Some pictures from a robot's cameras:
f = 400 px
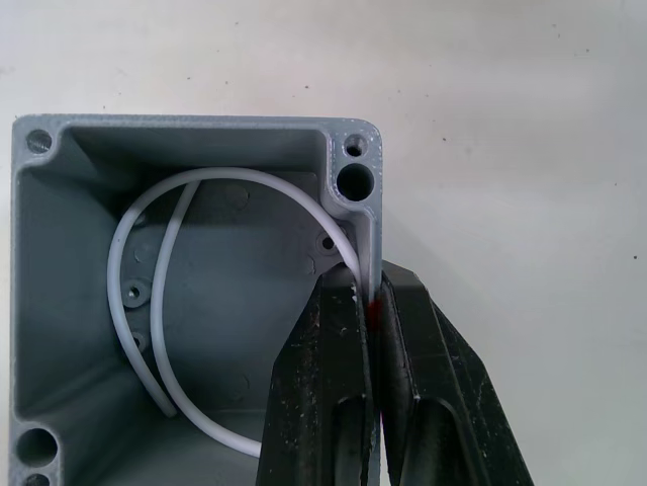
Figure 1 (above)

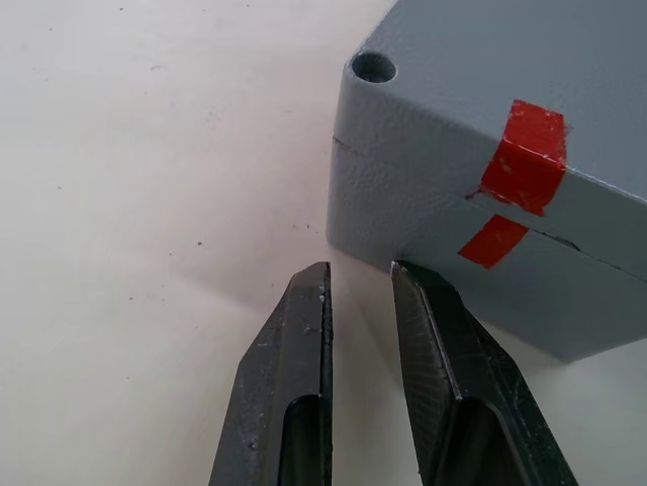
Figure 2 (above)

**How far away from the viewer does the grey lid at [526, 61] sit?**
about 69 mm

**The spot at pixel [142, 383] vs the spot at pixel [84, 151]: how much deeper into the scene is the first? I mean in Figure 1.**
about 27 mm

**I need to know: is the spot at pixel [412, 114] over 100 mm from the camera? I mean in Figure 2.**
no

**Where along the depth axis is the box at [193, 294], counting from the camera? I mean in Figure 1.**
about 110 mm

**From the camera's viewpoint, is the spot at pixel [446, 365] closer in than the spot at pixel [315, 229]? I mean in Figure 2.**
yes

